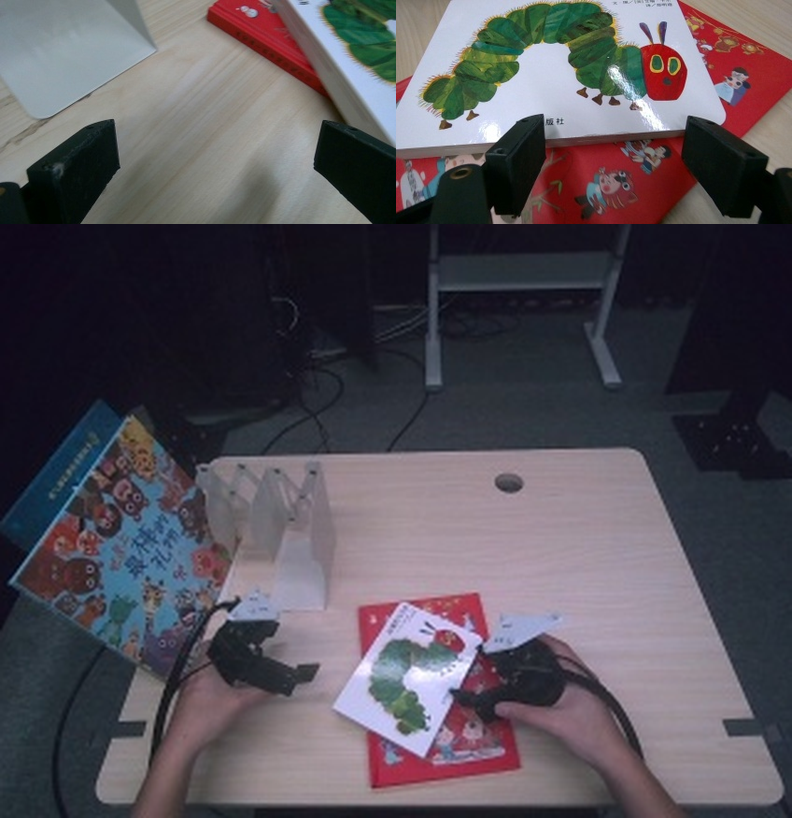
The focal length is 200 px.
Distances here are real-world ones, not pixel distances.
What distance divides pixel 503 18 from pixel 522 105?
104 mm

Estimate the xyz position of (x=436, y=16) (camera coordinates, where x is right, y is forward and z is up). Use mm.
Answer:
(-150, 192, 91)

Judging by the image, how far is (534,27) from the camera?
0.536 feet

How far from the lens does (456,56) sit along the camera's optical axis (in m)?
0.14

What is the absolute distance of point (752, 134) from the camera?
0.384 ft

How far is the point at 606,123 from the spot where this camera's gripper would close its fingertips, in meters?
0.01

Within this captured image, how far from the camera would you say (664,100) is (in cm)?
10.5

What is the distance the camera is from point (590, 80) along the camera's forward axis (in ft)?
0.40

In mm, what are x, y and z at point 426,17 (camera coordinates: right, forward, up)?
(-160, 193, 91)

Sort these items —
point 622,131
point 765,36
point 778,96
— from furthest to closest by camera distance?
point 765,36, point 778,96, point 622,131

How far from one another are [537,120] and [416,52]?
159 millimetres

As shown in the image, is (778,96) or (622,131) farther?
(778,96)

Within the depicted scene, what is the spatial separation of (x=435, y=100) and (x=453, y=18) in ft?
0.32

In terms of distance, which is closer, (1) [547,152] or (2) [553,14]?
(1) [547,152]

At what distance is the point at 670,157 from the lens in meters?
0.10

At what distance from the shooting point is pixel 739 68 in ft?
0.45

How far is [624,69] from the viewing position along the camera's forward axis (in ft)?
0.41

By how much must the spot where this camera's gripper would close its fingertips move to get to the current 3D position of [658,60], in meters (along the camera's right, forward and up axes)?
(0.032, 0.016, 0.039)

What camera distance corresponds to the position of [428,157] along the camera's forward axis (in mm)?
103

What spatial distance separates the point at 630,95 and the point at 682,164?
4.2 cm

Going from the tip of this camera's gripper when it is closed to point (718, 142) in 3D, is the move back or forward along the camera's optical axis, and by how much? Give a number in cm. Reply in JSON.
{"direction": "back", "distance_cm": 4.1}

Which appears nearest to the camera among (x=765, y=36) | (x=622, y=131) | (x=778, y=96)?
(x=622, y=131)

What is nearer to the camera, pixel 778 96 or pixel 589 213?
pixel 589 213

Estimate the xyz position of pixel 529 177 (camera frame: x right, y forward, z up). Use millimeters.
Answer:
(-24, 75, -24)

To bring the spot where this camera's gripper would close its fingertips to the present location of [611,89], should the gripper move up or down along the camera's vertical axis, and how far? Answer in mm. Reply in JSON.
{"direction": "up", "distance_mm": 19}

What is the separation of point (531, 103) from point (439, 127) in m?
0.05

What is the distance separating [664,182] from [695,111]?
40 millimetres
